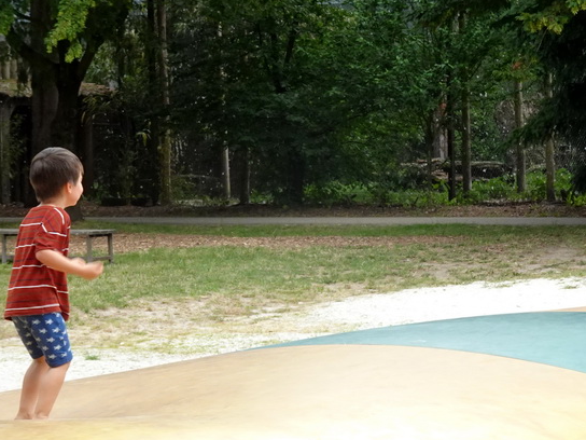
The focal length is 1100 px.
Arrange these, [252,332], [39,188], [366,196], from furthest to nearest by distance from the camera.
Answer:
[366,196], [252,332], [39,188]

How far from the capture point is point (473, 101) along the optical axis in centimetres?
2494

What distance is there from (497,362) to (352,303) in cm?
729

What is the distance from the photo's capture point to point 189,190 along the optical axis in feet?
92.5

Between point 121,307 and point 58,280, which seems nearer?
point 58,280

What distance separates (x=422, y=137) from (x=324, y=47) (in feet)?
15.2

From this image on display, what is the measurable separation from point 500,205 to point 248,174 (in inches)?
230

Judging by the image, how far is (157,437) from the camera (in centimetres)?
212

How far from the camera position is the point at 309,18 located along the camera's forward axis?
24.2 meters

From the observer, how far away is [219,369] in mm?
3242

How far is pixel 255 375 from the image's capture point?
2.96 metres

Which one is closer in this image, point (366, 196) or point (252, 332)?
point (252, 332)

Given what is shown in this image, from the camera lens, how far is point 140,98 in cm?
2524

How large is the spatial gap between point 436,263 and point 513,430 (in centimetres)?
1135

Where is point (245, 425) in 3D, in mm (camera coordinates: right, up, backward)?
(-97, -417, -2238)

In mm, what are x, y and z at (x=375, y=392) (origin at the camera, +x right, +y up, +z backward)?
(190, -398, -2528)

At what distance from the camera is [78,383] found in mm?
3898

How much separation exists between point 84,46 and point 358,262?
10829 millimetres

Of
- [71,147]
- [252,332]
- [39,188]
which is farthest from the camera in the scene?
[71,147]

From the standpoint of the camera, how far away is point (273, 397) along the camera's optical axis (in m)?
2.55

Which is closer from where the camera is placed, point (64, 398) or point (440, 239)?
point (64, 398)

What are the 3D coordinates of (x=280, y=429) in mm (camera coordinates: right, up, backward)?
(-25, -420, -2201)

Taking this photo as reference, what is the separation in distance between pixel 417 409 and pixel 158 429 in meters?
0.56
